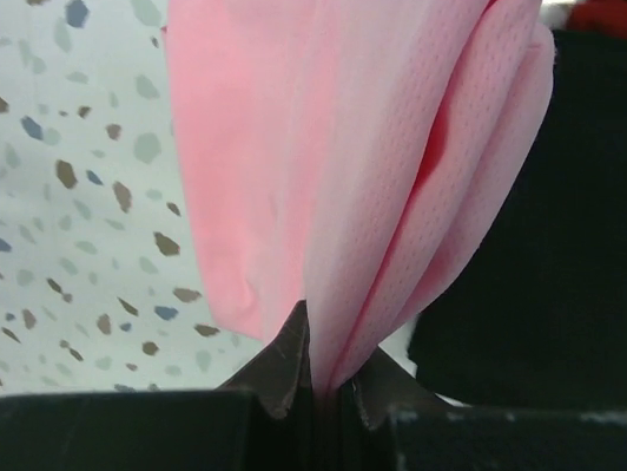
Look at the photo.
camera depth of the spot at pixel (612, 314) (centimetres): 22.8
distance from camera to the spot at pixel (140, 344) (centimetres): 35.7
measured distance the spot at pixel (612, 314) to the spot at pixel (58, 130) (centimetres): 33.3
